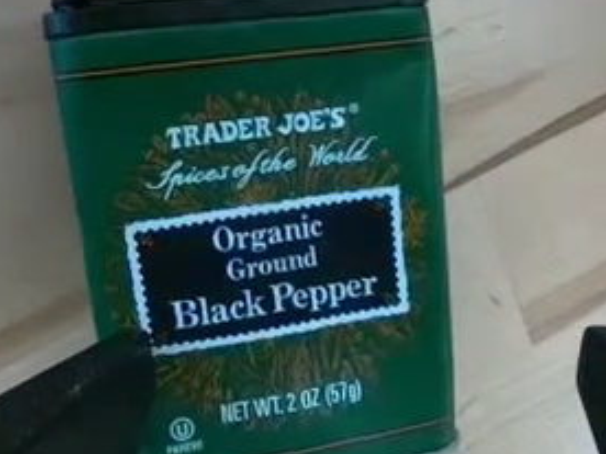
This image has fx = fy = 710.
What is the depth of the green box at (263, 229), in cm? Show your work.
Real size: about 5.4 cm
Opposite edges: (86, 259), (441, 201)
Size in the image = sqrt((441 - 86)^2 + (259 - 201)^2) = 360 px
Distance from the camera = focal length * real size / size in the image = 710 * 5.4 / 360 = 10.7 cm
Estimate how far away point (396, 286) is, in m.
0.111
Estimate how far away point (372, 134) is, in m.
0.105
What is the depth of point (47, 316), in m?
0.128
